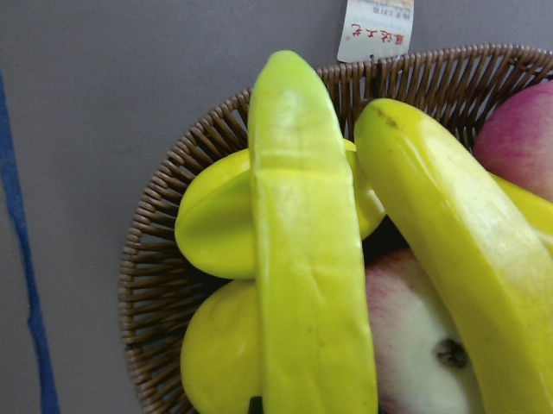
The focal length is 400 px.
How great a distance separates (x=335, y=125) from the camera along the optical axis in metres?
0.13

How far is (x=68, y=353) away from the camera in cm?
22.4

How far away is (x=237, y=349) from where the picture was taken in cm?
15.9

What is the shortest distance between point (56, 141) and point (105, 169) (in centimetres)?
3.3

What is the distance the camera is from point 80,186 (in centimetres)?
23.4

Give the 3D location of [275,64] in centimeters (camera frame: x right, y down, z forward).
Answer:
(-0.1, -5.2, 14.5)

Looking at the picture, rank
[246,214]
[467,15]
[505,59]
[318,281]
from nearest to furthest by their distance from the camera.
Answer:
[318,281]
[246,214]
[505,59]
[467,15]

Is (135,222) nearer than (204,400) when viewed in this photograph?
No

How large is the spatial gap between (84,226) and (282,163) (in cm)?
15.7

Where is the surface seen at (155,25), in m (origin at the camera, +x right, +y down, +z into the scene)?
(-0.076, -0.112, 0.246)

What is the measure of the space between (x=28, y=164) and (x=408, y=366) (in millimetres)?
228

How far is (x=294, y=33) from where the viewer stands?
252 mm

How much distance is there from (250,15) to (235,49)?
25 millimetres

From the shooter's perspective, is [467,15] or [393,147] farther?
[467,15]

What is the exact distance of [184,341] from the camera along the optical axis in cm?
18.1

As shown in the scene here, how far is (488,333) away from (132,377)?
15.2cm

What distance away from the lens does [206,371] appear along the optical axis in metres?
0.16

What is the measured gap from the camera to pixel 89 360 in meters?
0.22

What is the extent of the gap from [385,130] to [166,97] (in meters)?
0.14

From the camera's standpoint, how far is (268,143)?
129 mm

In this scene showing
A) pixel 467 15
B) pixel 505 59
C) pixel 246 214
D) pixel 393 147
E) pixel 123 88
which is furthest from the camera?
pixel 467 15

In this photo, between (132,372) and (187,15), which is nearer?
(132,372)

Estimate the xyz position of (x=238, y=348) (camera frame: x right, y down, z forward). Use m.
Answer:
(-0.015, 0.057, 0.159)
